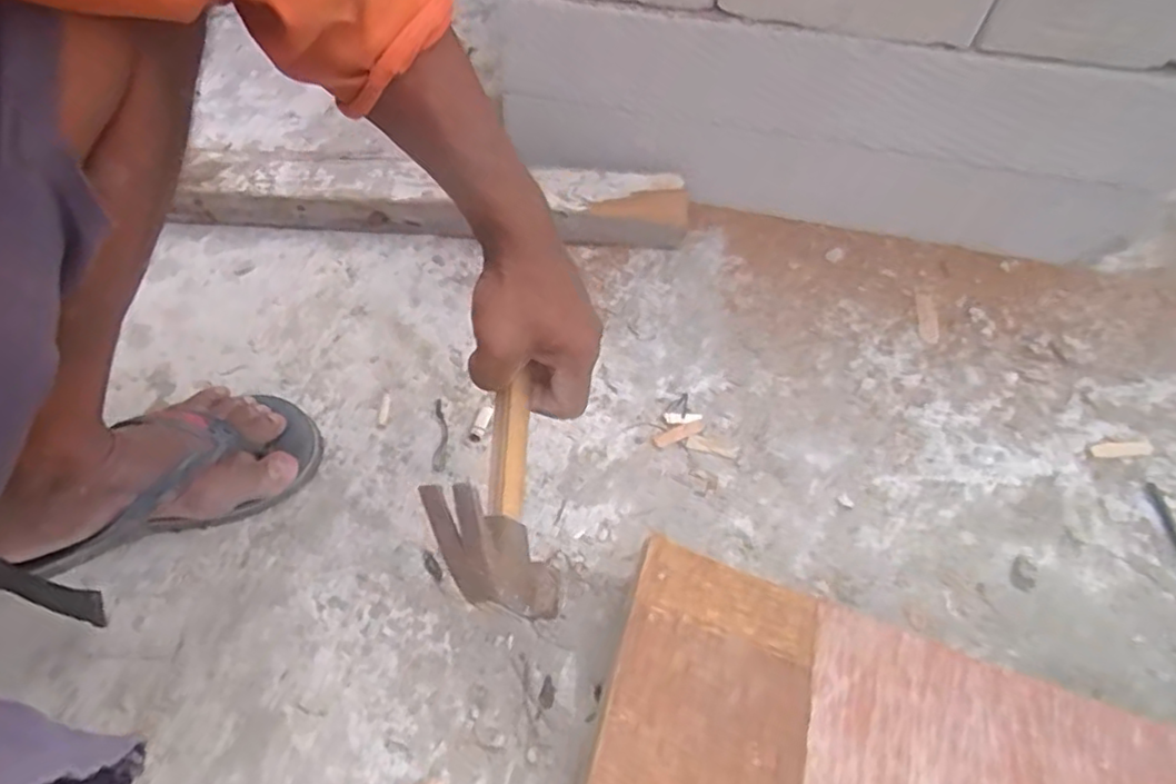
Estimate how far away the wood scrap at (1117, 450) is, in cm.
55.5
